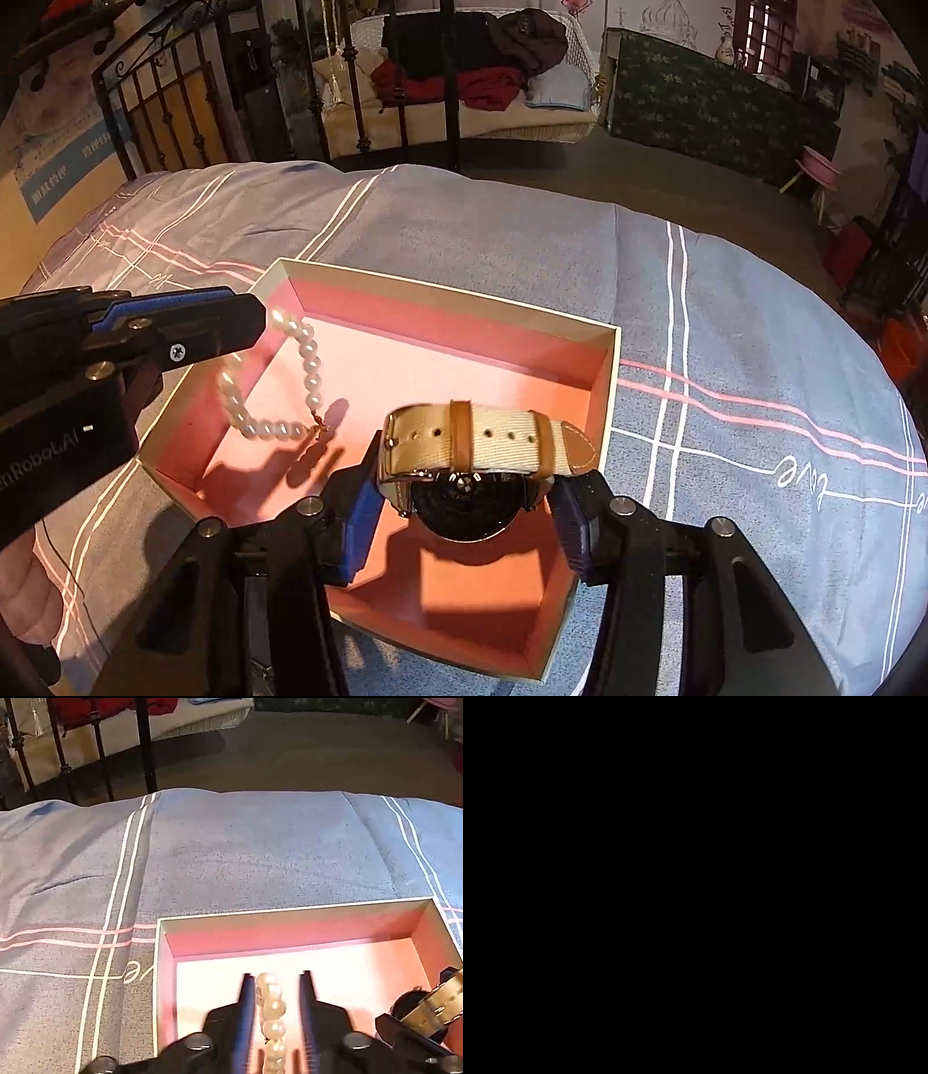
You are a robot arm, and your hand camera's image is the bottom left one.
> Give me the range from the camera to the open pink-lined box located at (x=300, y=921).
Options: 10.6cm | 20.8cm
20.8cm
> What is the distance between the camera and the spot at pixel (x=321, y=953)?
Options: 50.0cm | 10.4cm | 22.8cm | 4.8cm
22.8cm
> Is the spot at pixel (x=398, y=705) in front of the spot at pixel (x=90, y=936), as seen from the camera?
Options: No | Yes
No
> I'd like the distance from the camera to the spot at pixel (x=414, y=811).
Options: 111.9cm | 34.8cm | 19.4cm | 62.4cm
34.8cm
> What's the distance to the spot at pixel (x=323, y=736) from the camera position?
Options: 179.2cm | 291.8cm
179.2cm
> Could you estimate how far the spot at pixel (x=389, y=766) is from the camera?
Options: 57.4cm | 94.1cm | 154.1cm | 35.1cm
154.1cm
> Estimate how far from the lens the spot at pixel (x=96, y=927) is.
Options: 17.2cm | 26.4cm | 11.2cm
26.4cm
